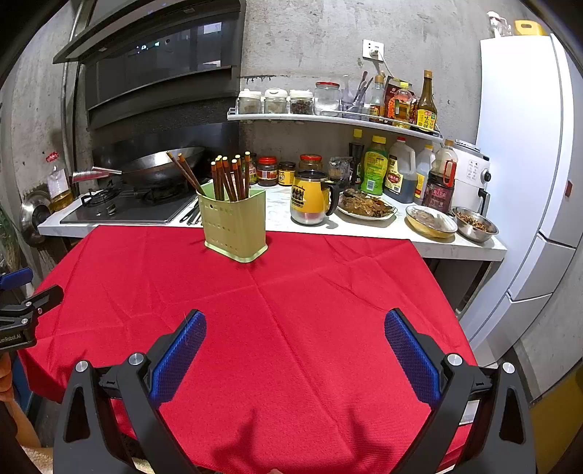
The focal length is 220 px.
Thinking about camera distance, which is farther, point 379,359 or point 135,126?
point 135,126

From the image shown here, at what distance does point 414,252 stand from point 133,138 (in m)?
1.237

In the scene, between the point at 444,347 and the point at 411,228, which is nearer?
the point at 444,347

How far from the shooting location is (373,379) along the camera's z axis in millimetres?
249

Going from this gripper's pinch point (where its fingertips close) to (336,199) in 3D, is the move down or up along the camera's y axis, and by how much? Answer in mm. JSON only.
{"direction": "up", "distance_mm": 157}

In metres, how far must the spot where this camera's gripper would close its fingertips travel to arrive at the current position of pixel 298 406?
0.177

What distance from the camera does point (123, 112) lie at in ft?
2.234

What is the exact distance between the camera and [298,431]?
193 millimetres

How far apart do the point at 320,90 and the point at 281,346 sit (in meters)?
0.779

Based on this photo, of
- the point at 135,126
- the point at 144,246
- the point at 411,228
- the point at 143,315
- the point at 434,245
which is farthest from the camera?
the point at 135,126

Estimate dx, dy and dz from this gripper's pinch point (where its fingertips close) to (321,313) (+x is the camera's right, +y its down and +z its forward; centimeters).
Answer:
(4.3, 6.7, 21.9)

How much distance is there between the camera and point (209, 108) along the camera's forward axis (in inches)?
29.01

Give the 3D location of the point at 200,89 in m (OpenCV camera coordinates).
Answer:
(-0.375, -0.635, 0.669)

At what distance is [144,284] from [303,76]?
85.6 cm

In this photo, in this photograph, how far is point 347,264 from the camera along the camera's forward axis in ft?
1.490

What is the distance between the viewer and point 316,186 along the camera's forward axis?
21.00 inches

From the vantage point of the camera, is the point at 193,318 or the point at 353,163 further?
the point at 353,163

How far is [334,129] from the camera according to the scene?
79.0 centimetres

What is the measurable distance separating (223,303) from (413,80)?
3.361 feet

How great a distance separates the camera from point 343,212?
24.82 inches

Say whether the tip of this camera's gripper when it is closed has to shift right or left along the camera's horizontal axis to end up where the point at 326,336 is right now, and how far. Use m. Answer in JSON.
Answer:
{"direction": "right", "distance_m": 0.046}

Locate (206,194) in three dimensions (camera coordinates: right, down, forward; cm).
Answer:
(-18.8, -11.7, 44.5)

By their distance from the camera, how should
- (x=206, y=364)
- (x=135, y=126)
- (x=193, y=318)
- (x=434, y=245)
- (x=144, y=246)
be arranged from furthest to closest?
(x=135, y=126), (x=434, y=245), (x=144, y=246), (x=206, y=364), (x=193, y=318)

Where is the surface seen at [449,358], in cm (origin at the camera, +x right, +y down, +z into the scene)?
(5.9, 4.2, 6.3)

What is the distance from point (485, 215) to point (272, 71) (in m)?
1.008

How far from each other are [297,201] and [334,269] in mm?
215

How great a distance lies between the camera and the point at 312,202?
1.805 feet
